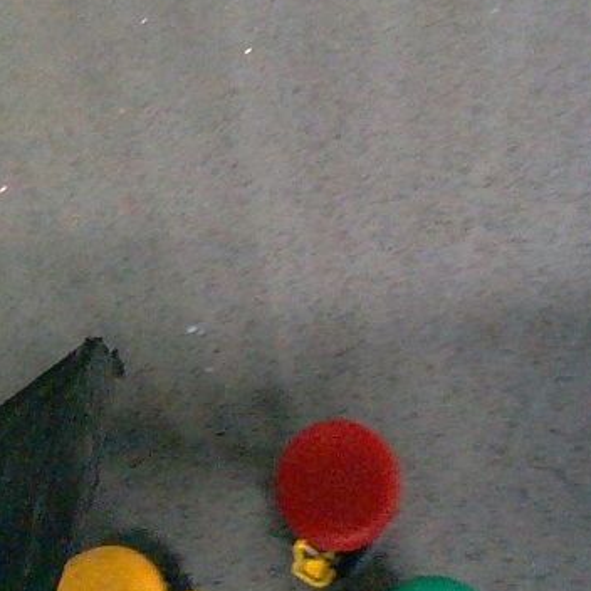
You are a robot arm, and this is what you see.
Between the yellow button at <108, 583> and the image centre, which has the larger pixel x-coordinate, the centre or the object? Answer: The centre
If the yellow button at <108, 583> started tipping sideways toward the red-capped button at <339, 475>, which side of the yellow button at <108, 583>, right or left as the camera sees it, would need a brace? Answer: Right
